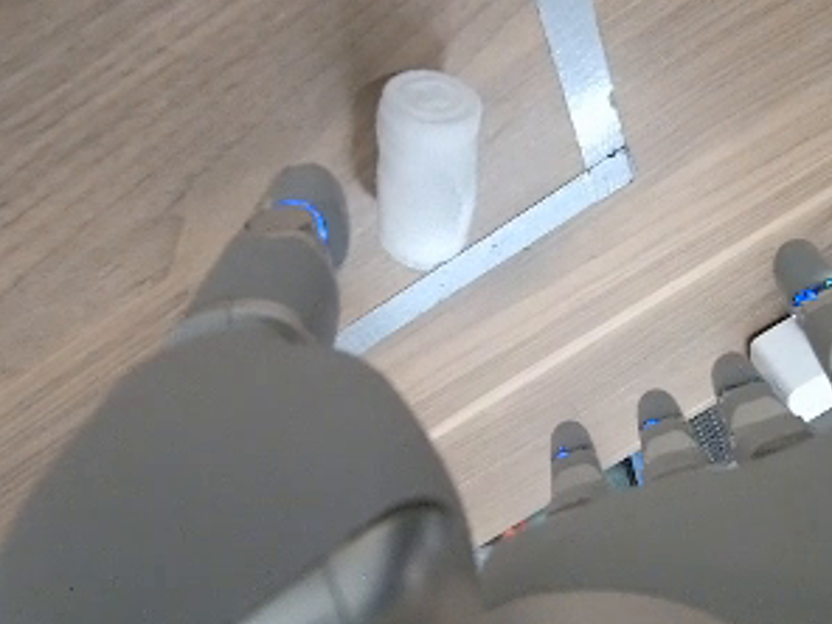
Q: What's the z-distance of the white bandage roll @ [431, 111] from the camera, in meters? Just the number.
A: 0.183
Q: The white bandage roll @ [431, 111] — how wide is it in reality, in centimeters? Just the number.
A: 3.1
